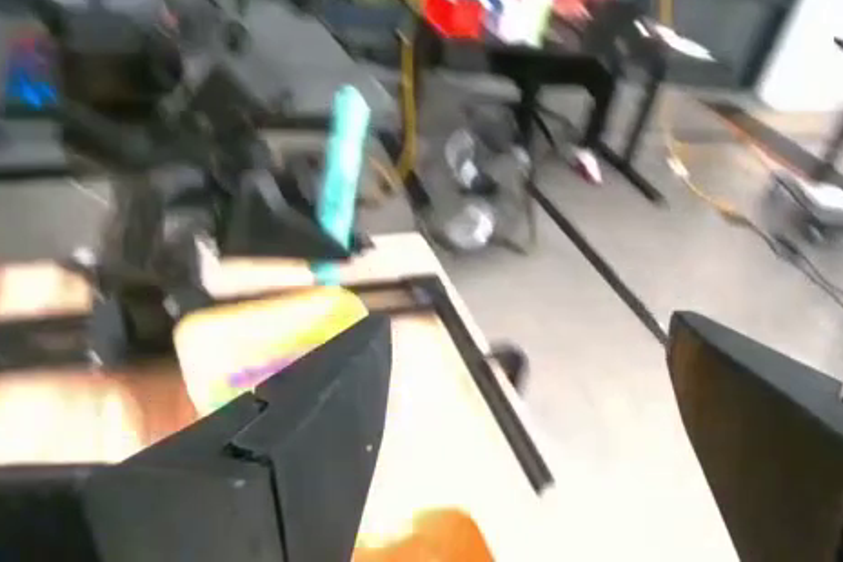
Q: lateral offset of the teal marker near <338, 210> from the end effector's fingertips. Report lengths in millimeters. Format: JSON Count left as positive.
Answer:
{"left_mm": 100}
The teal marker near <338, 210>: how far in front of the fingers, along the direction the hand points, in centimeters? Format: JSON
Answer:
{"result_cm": 25.4}
